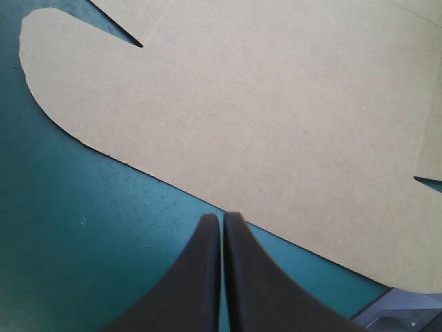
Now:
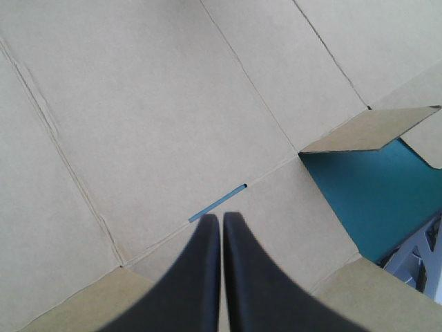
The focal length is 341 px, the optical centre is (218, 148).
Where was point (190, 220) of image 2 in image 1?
hidden
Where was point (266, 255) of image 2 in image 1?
on the gripper
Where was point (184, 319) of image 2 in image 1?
on the gripper
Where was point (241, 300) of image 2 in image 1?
on the gripper
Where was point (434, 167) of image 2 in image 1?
out of view
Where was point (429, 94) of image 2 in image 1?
out of view
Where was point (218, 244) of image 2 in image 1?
on the gripper
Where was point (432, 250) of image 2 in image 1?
out of view
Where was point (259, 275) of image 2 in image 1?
on the gripper
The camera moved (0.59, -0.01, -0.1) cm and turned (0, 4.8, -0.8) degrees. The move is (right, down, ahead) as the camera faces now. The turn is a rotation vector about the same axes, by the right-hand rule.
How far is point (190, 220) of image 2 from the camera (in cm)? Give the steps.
Same point in image 1: hidden, so can't triangulate
Depth by eye ≈ 27.8 cm
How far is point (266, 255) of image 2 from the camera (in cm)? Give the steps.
Same point in image 1: it moves with the camera, so can't triangulate
Depth by eye ≈ 8.8 cm
